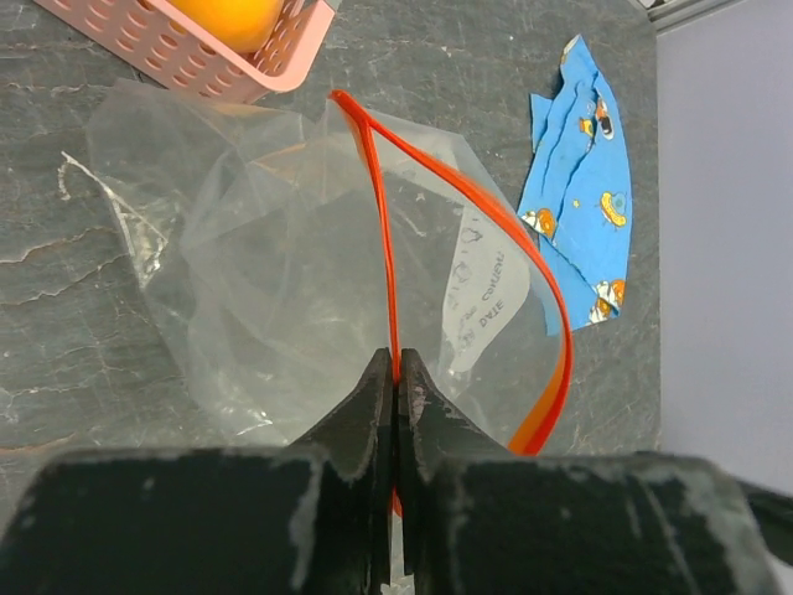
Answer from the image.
Input: Suppose the gripper grabbed at its current spot and missed the yellow fruit at x=240, y=24; from the camera's view, was the yellow fruit at x=240, y=24 to the left or right of the miss?
Output: left
Input: If the yellow fruit at x=240, y=24 were slid straight up to the top edge of the photo, would it still be in the right half?
Output: no
Input: Is the right half of the image free of the part of the pink basket at x=144, y=31?
Output: yes
